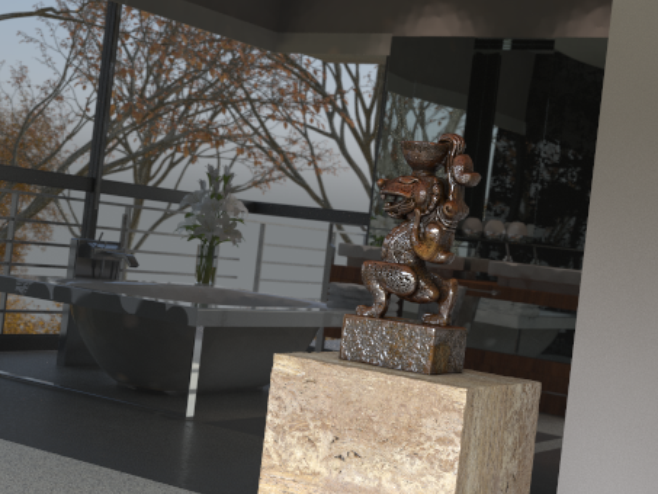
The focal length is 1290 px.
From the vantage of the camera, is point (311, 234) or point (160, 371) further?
point (160, 371)

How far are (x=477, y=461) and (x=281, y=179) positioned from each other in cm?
231

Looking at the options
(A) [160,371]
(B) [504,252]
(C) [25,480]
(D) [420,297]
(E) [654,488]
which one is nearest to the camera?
(D) [420,297]

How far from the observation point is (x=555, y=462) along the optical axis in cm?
366

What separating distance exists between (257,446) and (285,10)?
1406 mm

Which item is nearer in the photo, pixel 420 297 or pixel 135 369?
pixel 420 297

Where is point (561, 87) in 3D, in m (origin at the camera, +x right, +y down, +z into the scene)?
(0.65, -0.45, 3.70)

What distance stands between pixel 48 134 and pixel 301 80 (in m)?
1.09

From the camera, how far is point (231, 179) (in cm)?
424

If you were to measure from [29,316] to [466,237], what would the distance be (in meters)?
1.74

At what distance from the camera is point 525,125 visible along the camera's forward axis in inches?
148

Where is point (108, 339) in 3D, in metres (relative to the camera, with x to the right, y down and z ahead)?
(-0.77, 0.32, 4.47)

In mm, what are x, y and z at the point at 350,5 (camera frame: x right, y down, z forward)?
(67, -757, 4050)

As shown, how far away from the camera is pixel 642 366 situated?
11.7 feet

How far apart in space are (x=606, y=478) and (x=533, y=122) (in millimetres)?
996

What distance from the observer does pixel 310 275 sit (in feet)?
13.4

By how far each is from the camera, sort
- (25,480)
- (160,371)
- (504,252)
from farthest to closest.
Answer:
(160,371) > (25,480) > (504,252)

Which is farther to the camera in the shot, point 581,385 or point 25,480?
point 25,480

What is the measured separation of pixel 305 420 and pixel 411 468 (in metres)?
0.19

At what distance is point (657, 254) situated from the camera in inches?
140

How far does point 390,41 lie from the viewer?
13.0 feet

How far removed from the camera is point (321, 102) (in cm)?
409

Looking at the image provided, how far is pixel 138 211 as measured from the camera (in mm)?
4430
